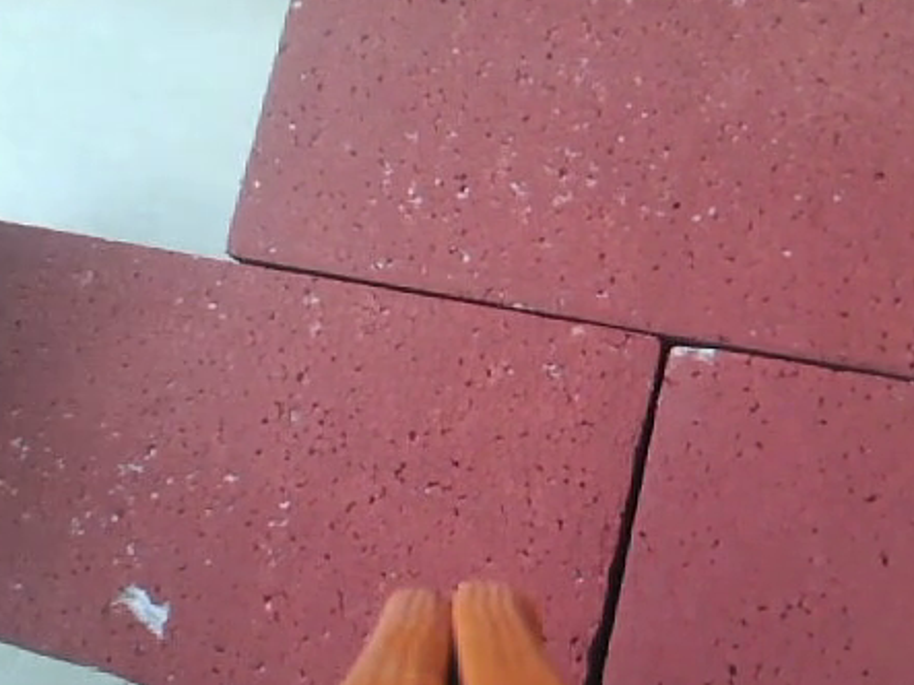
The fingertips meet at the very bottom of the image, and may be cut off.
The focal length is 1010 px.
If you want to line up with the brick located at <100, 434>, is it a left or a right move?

left

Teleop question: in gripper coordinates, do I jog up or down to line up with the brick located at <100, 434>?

down

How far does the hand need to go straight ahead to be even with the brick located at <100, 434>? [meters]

0.17 m

